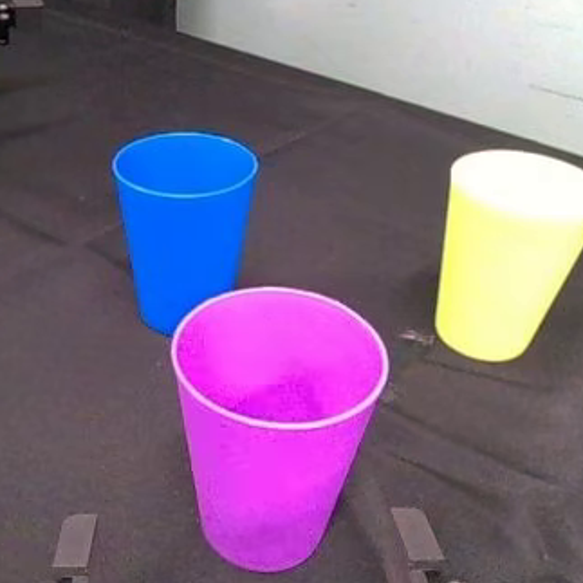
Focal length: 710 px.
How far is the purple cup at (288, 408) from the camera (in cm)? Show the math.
Physical size ≈ 8.9 cm
Endpoints: (267, 287), (313, 550)
Apparent size = sqrt((313 - 267)^2 + (550 - 287)^2) = 267 px
Depth = focal length * physical size / apparent size = 710 * 8.9 / 267 = 23.7 cm
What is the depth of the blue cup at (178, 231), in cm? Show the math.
Physical size ≈ 5.3 cm
Endpoints: (128, 241), (247, 218)
Apparent size = sqrt((247 - 128)^2 + (241 - 218)^2) = 121 px
Depth = focal length * physical size / apparent size = 710 * 5.3 / 121 = 31.1 cm
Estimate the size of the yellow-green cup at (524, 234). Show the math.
Physical size ≈ 9.3 cm
Endpoints: (512, 357), (533, 155)
Apparent size = sqrt((533 - 512)^2 + (357 - 155)^2) = 203 px
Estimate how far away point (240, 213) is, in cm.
30.9
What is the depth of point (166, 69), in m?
0.653
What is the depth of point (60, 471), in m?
0.276
